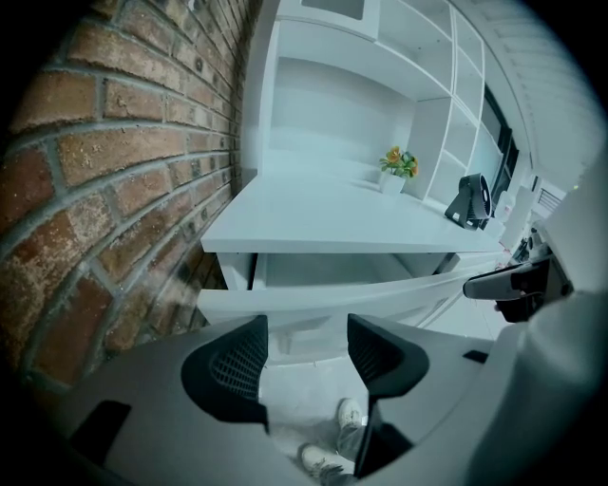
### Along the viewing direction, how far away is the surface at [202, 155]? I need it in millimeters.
I'd say 274 mm.

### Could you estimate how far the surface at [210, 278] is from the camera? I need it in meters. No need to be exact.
It's 0.36 m away.

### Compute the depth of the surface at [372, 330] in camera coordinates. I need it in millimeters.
About 64 mm.

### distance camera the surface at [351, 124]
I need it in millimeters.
Depth: 582 mm.

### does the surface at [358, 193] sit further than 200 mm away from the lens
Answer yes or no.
yes

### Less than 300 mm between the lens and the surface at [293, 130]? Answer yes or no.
no

